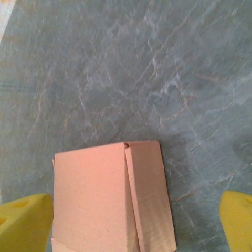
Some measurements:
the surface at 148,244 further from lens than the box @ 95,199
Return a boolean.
False
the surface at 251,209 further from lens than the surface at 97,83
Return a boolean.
False
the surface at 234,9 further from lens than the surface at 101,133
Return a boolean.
False
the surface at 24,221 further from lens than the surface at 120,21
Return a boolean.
False
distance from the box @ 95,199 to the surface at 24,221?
~12.5cm
